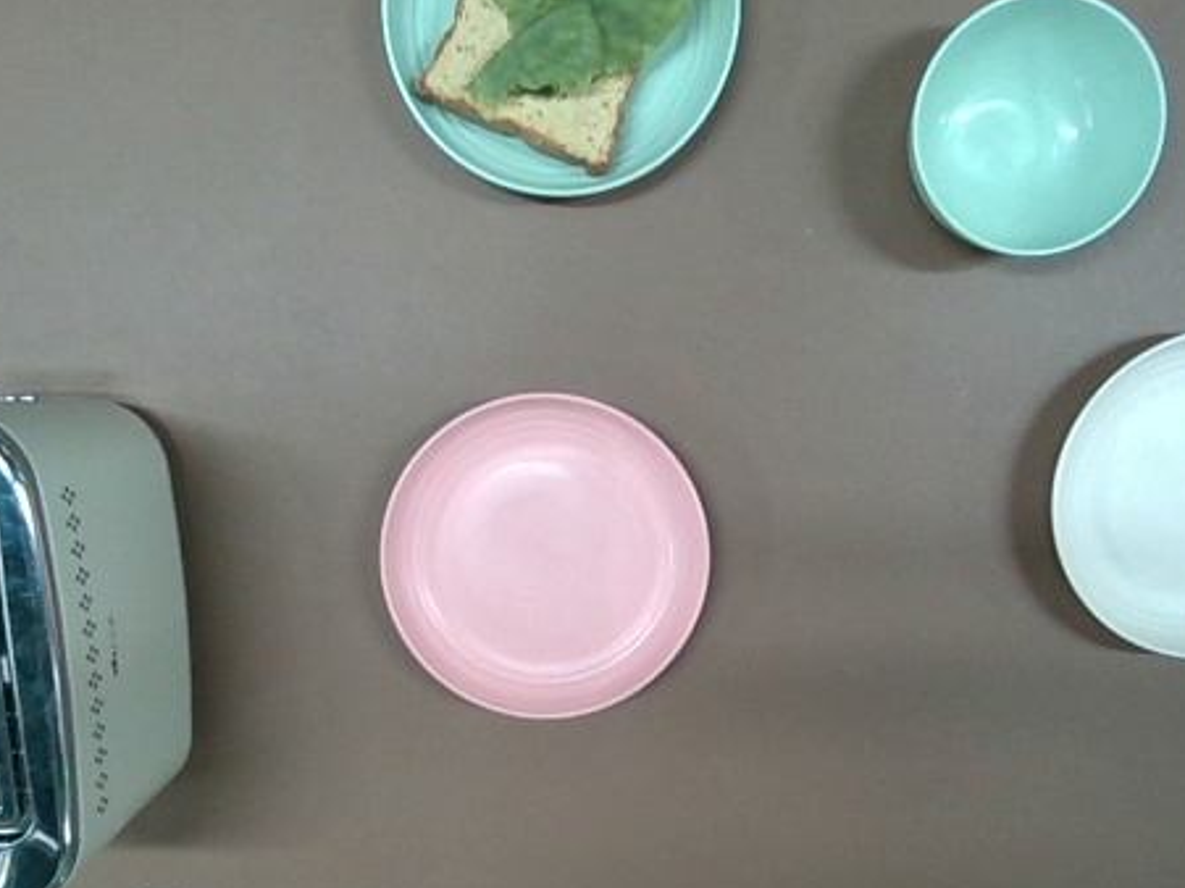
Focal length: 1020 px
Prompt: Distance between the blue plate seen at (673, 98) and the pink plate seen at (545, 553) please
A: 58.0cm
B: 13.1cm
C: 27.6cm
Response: C

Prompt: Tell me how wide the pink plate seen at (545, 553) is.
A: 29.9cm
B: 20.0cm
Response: B

